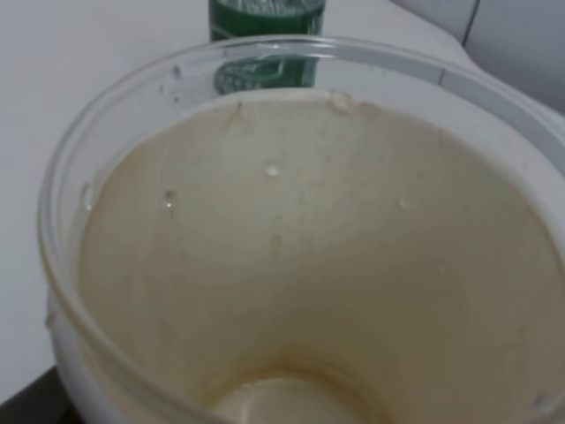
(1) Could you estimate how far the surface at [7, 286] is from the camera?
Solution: 20.6 centimeters
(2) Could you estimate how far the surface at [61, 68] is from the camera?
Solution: 33.4 centimeters
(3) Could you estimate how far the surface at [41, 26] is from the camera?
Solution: 36.4 centimeters
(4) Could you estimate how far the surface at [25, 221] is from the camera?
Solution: 23.3 centimeters
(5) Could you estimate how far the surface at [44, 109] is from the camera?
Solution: 30.0 centimeters
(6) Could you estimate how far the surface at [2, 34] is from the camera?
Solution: 34.6 centimeters
